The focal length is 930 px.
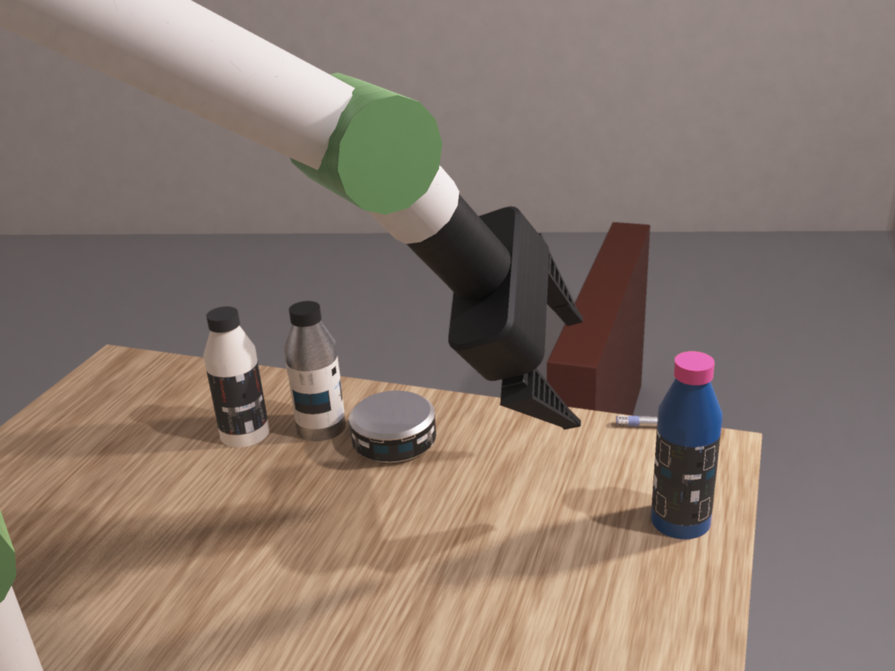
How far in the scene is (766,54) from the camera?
335.3 centimetres

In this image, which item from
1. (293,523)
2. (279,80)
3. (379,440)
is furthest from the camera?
(379,440)

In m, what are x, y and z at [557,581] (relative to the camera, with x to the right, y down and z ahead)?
(0.089, 0.199, 0.750)

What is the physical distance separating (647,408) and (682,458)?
1915mm

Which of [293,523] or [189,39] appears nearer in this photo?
[189,39]

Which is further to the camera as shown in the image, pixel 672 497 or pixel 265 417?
pixel 265 417

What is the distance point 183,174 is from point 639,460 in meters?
3.313

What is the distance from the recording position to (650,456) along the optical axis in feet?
2.917

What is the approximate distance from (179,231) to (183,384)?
3078 mm

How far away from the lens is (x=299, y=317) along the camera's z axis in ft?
2.902

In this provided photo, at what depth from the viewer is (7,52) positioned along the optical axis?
3673 mm

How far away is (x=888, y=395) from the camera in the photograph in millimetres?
2618

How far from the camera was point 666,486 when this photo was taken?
76.9 centimetres

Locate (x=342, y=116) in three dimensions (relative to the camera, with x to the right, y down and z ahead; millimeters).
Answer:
(-59, -123, 521)

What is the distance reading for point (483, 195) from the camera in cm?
373.5

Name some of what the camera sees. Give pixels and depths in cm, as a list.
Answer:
- can [392, 426]: 89.4 cm

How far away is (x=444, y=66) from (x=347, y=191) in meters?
3.118

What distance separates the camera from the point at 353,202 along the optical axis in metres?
0.542
